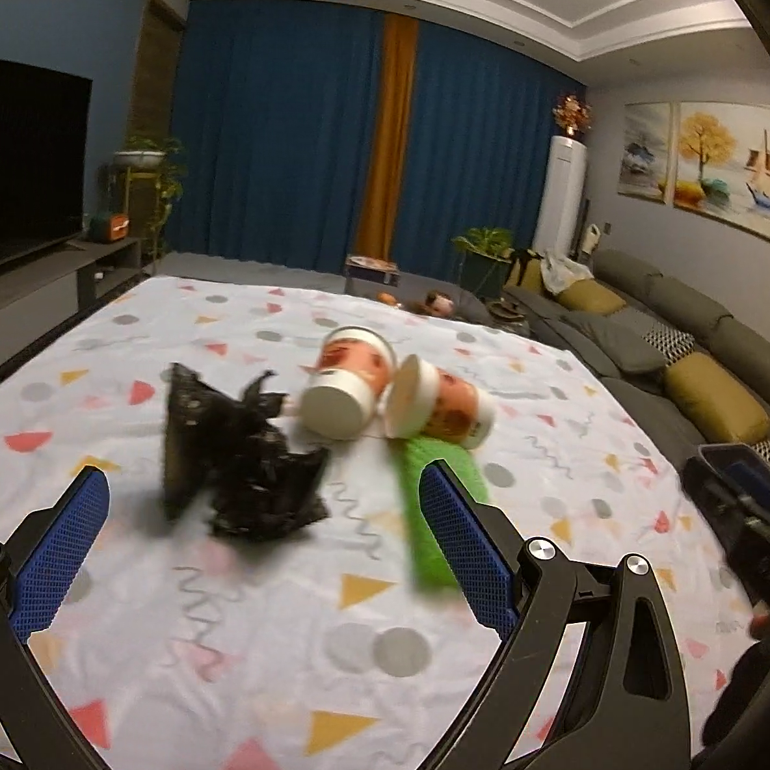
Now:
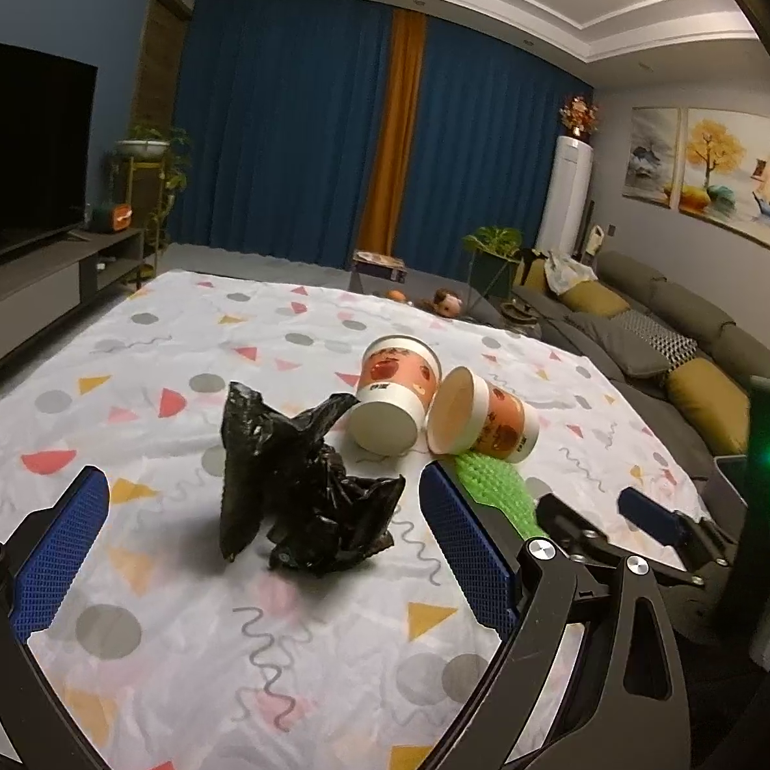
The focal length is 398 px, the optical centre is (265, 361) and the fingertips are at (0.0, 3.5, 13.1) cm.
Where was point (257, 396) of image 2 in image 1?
[194, 374]
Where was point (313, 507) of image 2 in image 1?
[248, 477]
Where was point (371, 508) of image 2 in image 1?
[294, 476]
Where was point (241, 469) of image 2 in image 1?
[179, 437]
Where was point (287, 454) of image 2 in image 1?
[226, 428]
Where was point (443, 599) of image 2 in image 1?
[380, 572]
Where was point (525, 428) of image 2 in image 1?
[479, 413]
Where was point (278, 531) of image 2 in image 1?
[219, 499]
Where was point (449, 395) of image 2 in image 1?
[406, 382]
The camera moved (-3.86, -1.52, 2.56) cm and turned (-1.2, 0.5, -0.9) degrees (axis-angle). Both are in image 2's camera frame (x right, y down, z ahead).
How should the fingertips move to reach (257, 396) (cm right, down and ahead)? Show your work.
In image 1: (194, 374)
Lens distortion: small
Without the rotation = (194, 374) rotated by (1.2, -0.5, 0.9) degrees = (190, 365)
Shift in x = 190 − 257 = -67 px
Pixels from centre = 190 − 265 = -75 px
Depth = (focal length × move right − pixels from centre × move ahead) ÷ shift = (398 × (-3.86) − (-75) × 2.56) ÷ (-67) = (-1536.28 − (-192)) ÷ (-67) = -1344.28 ÷ (-67) = 20.1 cm
Right of the camera = (x − centre x) × depth ÷ focal length = (257 − 265) × 20.1 ÷ 398 = -0.4 cm
Down from the camera = (y − centre y) × depth ÷ focal length = (396 − 361) × 20.1 ÷ 398 = 1.8 cm
Offset = (right, down, depth) − fingertips = (-0.4, 1.8, 20.1) − (0.0, 3.5, 13.1) = (-0.4, -1.7, 7.0) cm
Is that point where the fingertips would close? no
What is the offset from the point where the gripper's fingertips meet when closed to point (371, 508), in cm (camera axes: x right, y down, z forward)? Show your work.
In image 1: (294, 476)
Lens distortion: too large to triangulate
Estimated depth ≈ 17.9 cm
Right of the camera ≈ 5.1 cm
Down from the camera ≈ 7.1 cm
Offset = (right, down, depth) − fingertips = (5.1, 7.1, 17.9) − (0.0, 3.5, 13.1) = (5.1, 3.6, 4.8) cm
Is that point where the fingertips would close? no
